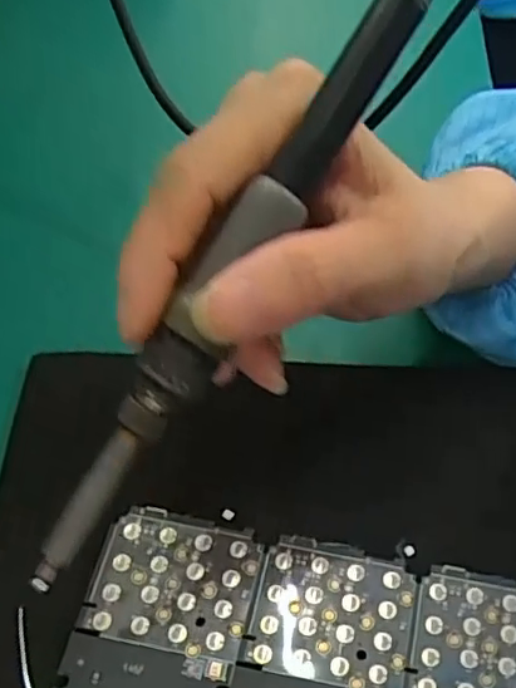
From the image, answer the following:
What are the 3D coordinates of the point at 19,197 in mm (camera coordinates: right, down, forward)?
(-117, -70, 385)

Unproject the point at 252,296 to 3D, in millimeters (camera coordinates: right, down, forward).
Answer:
(-1, -11, 178)

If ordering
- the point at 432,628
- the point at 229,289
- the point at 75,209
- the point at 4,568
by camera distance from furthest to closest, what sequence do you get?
the point at 75,209 → the point at 4,568 → the point at 432,628 → the point at 229,289

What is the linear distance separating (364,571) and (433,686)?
0.148 feet

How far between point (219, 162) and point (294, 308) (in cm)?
4.3

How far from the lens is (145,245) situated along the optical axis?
0.188 meters

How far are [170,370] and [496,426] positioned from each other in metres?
0.150

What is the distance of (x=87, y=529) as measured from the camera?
0.648ft

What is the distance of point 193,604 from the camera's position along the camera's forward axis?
241 millimetres

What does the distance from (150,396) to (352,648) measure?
113 mm

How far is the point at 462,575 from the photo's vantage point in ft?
0.798

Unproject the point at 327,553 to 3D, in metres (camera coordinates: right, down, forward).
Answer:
(0.025, 0.075, 0.249)

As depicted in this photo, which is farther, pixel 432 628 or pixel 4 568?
pixel 4 568

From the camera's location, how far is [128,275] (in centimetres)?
18.8

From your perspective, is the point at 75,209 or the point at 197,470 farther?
the point at 75,209

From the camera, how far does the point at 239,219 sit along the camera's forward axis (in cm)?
19.2

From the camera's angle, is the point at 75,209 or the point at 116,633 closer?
the point at 116,633

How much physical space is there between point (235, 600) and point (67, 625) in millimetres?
57

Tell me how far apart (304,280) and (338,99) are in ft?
0.163

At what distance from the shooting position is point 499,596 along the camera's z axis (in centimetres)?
23.7

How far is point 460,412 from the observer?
0.281 meters

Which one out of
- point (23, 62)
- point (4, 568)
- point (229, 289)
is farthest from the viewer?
point (23, 62)

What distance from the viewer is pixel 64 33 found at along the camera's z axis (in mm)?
470
